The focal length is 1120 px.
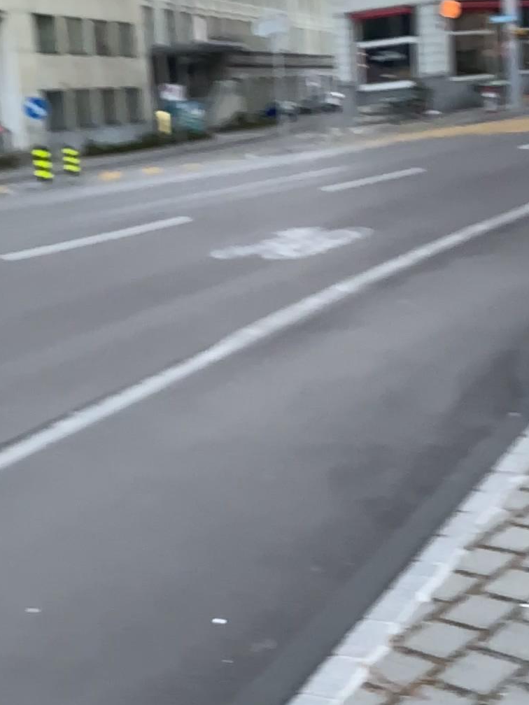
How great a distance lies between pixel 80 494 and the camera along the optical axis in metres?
4.66

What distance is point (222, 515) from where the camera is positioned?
4.20m

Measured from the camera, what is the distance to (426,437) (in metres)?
4.76

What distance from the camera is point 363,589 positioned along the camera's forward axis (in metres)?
3.48

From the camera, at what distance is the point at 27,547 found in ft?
13.6

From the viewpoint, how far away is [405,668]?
2984 millimetres

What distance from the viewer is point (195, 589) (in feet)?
11.9
